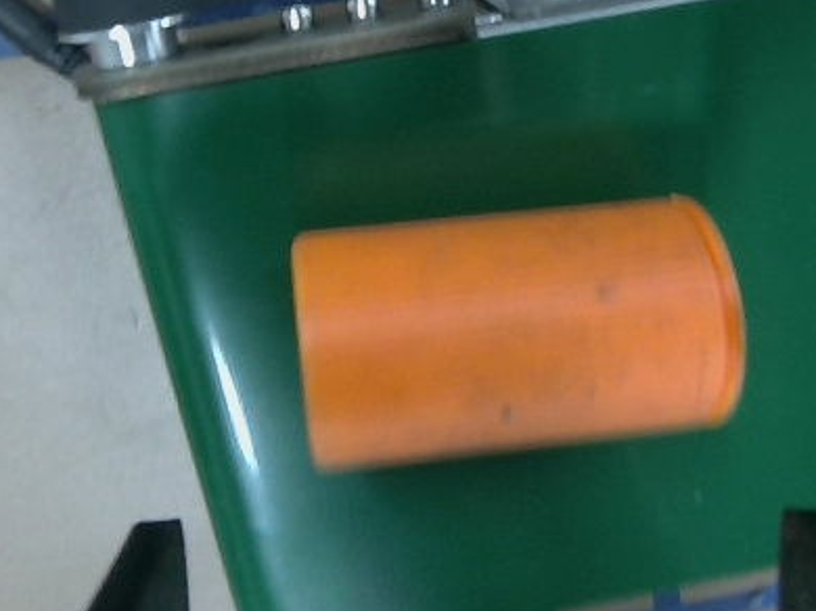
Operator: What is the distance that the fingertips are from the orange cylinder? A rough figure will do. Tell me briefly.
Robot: Approximately 0.05 m.
